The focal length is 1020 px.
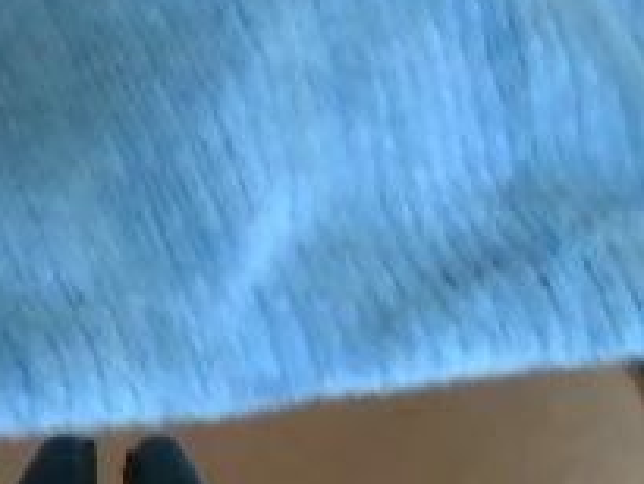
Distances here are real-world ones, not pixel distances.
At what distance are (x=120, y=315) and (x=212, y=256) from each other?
0.93 inches

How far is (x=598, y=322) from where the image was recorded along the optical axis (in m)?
0.274

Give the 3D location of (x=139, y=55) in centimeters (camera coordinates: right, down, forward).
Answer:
(-3.9, -4.0, 21.2)

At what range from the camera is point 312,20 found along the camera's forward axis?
0.232 m

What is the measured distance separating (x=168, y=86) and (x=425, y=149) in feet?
0.236

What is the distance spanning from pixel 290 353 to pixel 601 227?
0.310ft

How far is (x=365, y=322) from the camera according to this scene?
24.1 cm

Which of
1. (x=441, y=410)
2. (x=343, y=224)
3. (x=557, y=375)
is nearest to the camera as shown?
(x=343, y=224)

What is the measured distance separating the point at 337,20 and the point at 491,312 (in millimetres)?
79

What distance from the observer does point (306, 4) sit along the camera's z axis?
23.1 cm

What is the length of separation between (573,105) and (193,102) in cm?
11.3

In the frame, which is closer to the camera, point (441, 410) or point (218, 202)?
point (218, 202)

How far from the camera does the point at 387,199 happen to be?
0.253 m

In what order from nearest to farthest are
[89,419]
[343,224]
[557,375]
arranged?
[89,419], [343,224], [557,375]

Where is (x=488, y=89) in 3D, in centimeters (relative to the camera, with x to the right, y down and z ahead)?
(4.0, -3.9, 26.8)

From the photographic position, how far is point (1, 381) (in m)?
0.191

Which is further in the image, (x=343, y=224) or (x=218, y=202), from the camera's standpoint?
(x=343, y=224)

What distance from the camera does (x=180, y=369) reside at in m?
0.213

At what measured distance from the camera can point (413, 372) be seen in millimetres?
248

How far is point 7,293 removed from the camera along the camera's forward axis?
19.4 cm

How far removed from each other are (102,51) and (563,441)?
0.167 metres

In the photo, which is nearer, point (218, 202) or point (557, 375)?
point (218, 202)

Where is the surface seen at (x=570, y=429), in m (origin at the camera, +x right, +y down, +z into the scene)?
(0.063, 0.049, 0.299)
